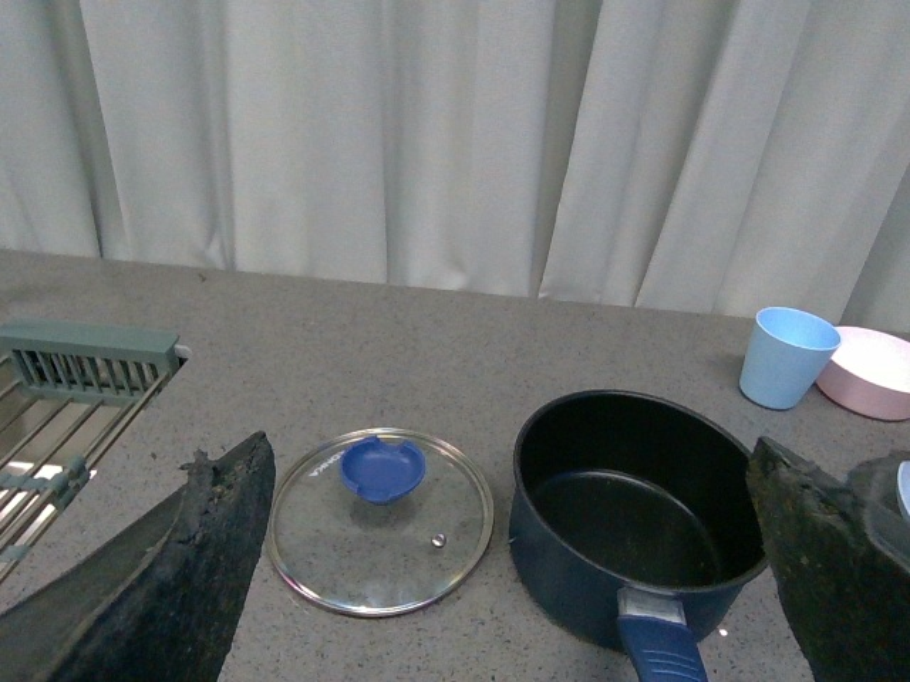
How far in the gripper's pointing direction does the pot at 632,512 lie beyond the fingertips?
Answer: 23.4 cm
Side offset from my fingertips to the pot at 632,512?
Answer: Right: 12.6 cm
